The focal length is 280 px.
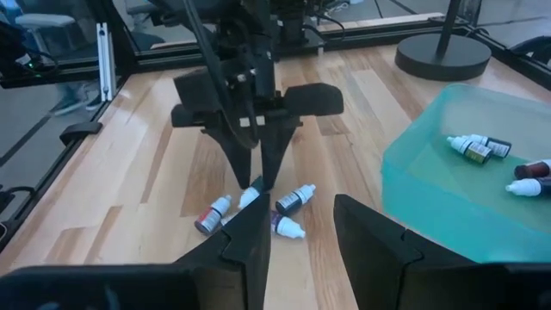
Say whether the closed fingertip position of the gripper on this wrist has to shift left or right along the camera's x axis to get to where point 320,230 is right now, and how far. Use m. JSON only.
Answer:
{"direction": "right", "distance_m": 0.034}

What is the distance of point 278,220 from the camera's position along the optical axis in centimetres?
27.3

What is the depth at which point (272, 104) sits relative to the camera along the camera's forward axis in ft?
0.889

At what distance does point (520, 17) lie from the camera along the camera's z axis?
2833mm

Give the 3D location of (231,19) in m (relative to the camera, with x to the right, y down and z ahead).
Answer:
(-0.038, -0.117, 0.237)

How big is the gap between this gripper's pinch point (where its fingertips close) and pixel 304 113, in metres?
0.148

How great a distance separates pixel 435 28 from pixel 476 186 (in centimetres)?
46.0

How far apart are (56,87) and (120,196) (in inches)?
17.96

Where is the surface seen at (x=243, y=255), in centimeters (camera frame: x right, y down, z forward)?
(-0.7, 2.2, 6.2)

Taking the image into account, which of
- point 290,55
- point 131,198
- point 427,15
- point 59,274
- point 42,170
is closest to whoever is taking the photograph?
point 59,274

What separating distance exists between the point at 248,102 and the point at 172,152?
19.2 centimetres

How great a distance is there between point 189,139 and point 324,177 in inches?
8.08

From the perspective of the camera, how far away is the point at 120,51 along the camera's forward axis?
0.570m

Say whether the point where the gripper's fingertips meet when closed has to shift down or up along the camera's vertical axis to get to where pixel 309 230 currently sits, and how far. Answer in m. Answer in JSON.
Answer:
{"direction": "down", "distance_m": 0.055}

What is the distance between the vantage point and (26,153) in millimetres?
422

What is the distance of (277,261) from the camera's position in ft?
0.844

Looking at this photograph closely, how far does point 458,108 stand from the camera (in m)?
0.345

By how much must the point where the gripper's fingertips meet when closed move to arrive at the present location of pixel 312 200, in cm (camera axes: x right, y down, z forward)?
(3.0, 2.9, 19.8)

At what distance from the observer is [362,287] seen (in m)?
0.081

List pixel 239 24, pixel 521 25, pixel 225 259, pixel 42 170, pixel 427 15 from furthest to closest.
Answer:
pixel 521 25 → pixel 427 15 → pixel 42 170 → pixel 239 24 → pixel 225 259

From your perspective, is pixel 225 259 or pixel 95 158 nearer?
pixel 225 259

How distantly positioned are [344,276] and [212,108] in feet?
0.604

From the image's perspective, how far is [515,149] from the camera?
1.067 feet

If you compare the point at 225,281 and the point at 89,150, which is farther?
the point at 89,150

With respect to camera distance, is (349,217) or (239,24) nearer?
(349,217)

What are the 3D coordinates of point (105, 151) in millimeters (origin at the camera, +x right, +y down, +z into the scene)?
(-249, -7, 406)

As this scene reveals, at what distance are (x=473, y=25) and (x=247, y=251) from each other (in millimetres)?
733
